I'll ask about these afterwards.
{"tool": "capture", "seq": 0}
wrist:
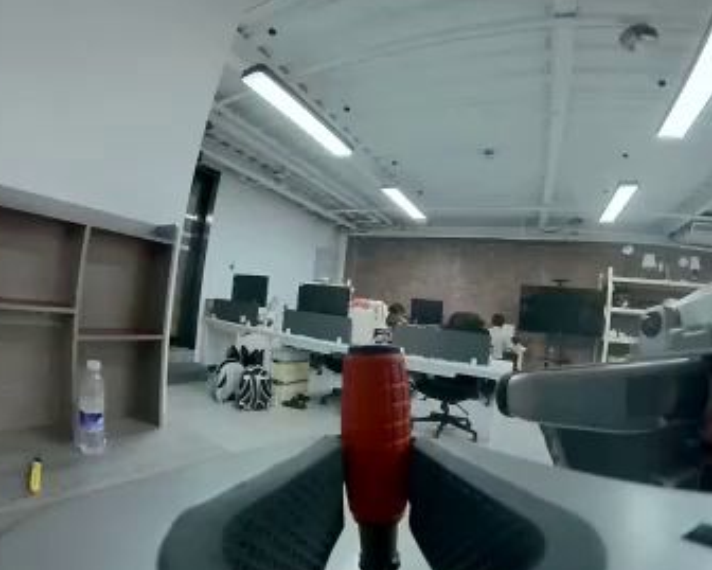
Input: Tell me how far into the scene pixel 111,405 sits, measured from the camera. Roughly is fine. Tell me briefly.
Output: Maybe 0.8 metres.
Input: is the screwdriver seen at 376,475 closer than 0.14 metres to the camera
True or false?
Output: true
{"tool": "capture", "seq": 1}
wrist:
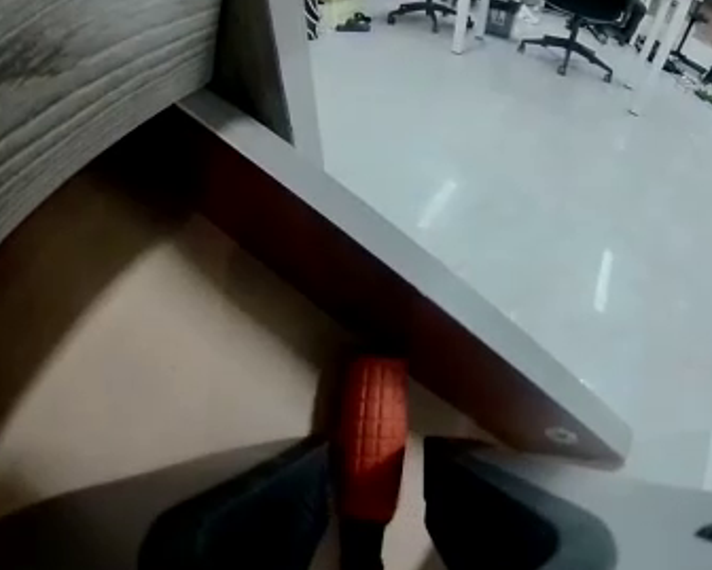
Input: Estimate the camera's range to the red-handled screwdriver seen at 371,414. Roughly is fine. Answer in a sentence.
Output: It's 0.1 metres away.
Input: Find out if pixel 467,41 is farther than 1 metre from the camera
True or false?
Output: true
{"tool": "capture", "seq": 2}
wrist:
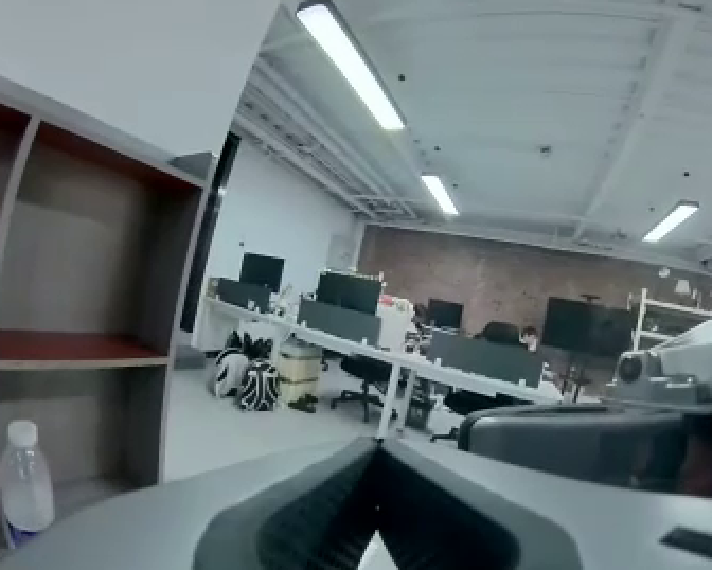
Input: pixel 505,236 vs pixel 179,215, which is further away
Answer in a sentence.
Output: The farther one is pixel 505,236.
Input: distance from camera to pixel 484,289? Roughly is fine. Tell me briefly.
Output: Approximately 4.5 metres.
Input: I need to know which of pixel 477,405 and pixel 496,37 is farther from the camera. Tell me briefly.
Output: Farther: pixel 477,405
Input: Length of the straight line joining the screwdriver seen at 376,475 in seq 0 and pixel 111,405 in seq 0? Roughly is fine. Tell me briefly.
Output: Close to 1.1 metres.
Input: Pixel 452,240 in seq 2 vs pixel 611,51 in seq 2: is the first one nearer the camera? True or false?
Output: false
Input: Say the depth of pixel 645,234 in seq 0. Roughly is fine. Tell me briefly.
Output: Looks like 3.7 metres.
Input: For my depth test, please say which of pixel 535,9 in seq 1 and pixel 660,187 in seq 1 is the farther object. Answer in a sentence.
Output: The more distant is pixel 535,9 in seq 1.
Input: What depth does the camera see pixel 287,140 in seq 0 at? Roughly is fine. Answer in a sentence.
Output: The depth is 3.3 metres.
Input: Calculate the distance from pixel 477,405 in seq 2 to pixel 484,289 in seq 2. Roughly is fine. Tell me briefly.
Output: About 2.5 metres apart.
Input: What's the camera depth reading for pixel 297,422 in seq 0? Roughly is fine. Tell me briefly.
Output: 2.8 metres, roughly.
